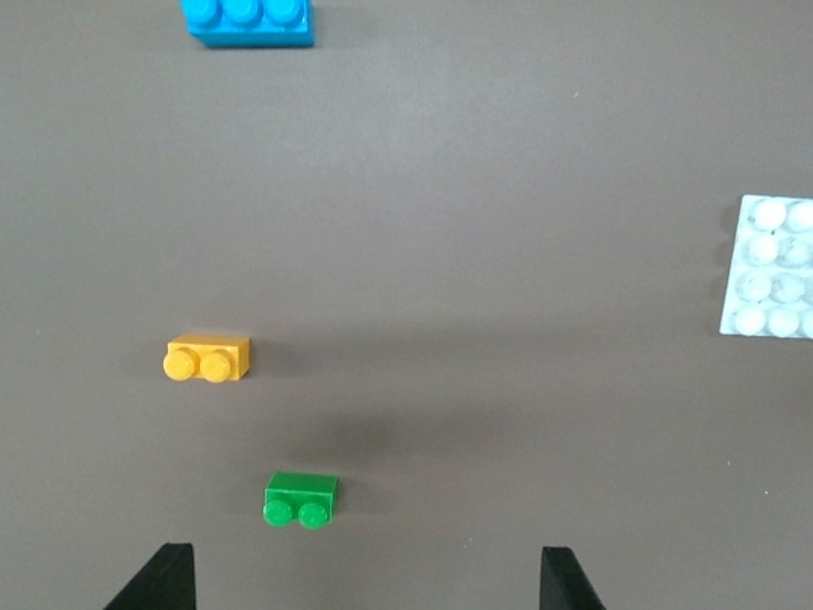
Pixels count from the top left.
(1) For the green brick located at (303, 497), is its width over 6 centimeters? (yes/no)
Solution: No.
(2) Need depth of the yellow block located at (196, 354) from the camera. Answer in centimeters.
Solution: Around 50.6 centimeters.
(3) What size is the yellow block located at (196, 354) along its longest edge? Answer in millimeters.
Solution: Around 70 millimeters.
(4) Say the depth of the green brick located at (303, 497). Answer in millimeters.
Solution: Around 544 millimeters.
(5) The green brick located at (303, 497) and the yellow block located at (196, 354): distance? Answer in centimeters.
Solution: Around 16.3 centimeters.
